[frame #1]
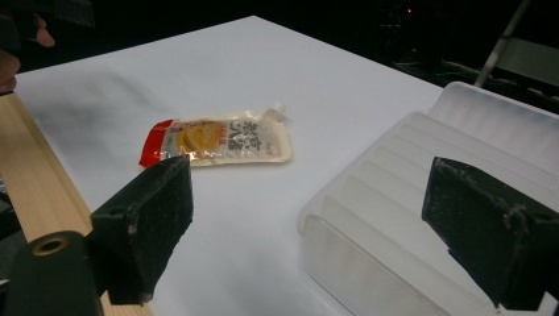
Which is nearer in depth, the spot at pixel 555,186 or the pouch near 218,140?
the spot at pixel 555,186
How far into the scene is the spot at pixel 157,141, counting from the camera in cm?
32.5cm
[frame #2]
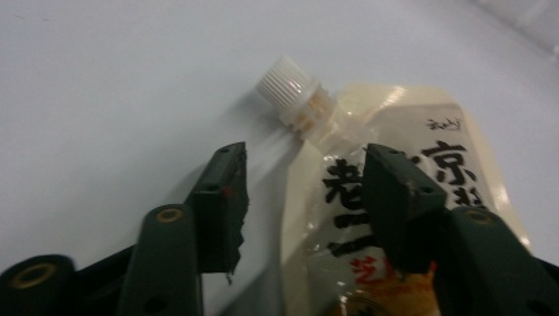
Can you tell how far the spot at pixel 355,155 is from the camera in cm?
10.5cm
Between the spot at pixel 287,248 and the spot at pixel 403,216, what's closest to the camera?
the spot at pixel 403,216
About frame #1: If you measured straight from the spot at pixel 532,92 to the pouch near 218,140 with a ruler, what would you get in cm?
213.3cm
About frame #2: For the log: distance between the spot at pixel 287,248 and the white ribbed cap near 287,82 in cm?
6.1cm
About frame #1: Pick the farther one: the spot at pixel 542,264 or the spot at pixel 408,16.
the spot at pixel 408,16
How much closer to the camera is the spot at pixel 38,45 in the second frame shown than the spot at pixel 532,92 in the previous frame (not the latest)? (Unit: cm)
157.3cm
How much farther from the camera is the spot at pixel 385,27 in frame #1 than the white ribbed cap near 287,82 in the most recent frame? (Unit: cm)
163.7cm
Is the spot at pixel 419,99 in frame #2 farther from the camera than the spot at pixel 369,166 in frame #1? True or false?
false
